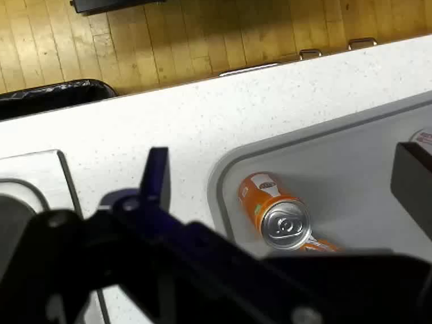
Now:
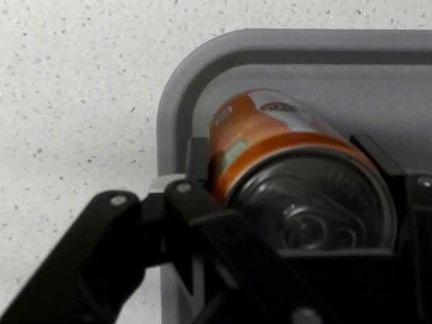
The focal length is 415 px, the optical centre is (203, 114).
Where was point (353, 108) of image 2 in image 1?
[297, 165]
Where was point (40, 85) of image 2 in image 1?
hidden
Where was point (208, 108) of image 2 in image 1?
[229, 186]
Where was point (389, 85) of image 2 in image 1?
[310, 150]
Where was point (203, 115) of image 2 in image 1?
[227, 190]
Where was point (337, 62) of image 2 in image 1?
[283, 147]
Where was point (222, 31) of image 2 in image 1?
[226, 148]
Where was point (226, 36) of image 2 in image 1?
[230, 153]
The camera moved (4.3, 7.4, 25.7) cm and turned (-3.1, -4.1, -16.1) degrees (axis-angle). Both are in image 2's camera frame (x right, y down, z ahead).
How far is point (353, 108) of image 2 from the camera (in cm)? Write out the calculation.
In image 1: (297, 165)
Lens distortion: small
Without the rotation = (297, 165) rotated by (3.1, 4.1, 16.1) degrees = (313, 172)
Shift in y = 172 - 108 = 64 px
Pixels from centre = 172 - 114 = 58 px
Depth = (focal length × move down - pixels from centre × move ahead) / shift = (415 × 7.4 - 58 × 25.7) / 64 = (3071 - 1490.6) / 64 = 1580.4 / 64 = 24.7 cm
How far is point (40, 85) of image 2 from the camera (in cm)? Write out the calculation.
In image 1: hidden, so can't triangulate
Depth by eye ≈ 25.2 cm
